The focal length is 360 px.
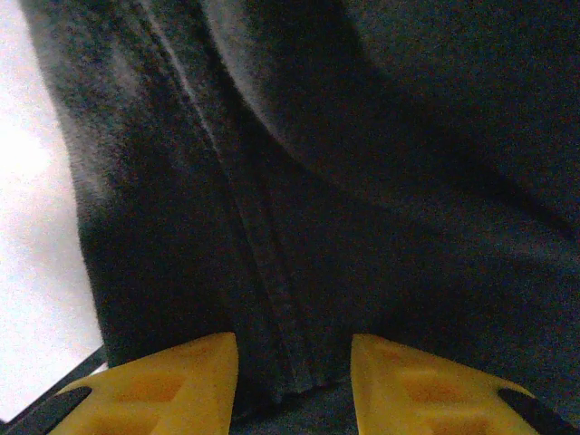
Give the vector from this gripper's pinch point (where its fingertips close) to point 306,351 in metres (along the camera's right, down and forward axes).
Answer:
(0.003, 0.001, 0.001)

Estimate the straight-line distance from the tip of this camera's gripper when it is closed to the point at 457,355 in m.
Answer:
0.047

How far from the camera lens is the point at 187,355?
0.250 ft

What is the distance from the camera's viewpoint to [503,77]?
0.253 ft

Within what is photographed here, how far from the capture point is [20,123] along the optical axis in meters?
0.067

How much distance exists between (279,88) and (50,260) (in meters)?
0.061

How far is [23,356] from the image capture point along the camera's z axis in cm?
8.3

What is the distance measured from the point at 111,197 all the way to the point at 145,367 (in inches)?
1.38

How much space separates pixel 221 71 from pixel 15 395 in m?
0.091

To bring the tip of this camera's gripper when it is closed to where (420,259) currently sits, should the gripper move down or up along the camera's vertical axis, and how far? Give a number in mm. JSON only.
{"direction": "up", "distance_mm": 24}

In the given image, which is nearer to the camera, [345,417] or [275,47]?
[275,47]

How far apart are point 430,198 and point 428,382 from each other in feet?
0.130

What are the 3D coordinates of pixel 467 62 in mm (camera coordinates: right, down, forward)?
(38, -33, 75)

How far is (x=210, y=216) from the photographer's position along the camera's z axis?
7.7 cm

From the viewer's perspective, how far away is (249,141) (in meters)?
0.076

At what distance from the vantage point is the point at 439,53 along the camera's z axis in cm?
7.4

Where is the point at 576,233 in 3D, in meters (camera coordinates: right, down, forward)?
(0.074, 0.004, 0.091)

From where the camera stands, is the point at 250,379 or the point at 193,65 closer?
the point at 193,65

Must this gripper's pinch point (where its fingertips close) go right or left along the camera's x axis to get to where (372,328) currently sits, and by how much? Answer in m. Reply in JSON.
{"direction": "right", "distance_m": 0.021}

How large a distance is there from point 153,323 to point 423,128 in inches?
3.00

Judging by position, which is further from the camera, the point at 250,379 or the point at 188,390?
the point at 250,379

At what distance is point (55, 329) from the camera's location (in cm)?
8.3

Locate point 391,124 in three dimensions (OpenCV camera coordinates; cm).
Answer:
(2.3, -2.1, 7.8)

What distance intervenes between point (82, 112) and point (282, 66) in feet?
0.130

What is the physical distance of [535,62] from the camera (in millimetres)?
77
